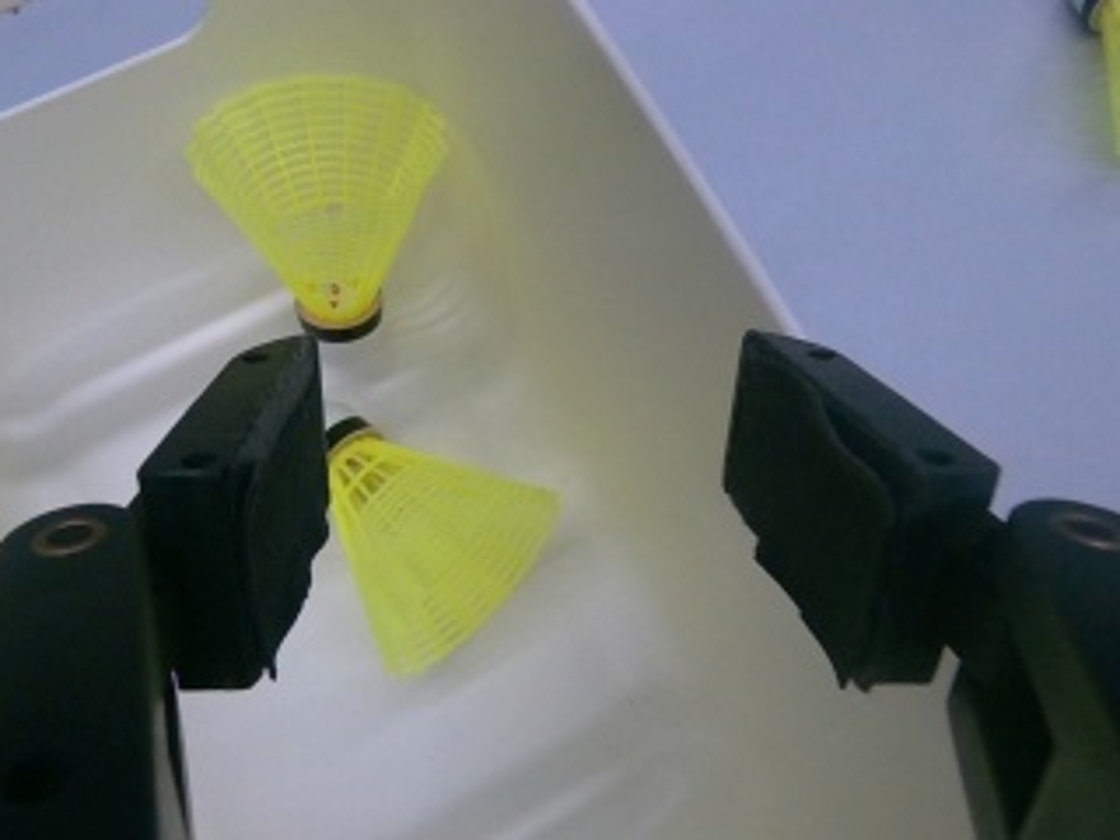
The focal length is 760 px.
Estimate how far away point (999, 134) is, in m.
0.285
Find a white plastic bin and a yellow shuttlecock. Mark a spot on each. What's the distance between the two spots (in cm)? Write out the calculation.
White plastic bin: pixel (5, 288), depth ≈ 22.5 cm
Yellow shuttlecock: pixel (320, 148), depth ≈ 21.6 cm
Offset across the image ≈ 10.3 cm
Depth offset = 22.5 − 21.6 = 0.9 cm
Total distance = √(offset across the image² + depth offset²) = √(10.3² + 0.9²) = 10.3 cm
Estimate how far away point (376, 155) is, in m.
0.215
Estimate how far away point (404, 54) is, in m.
0.196
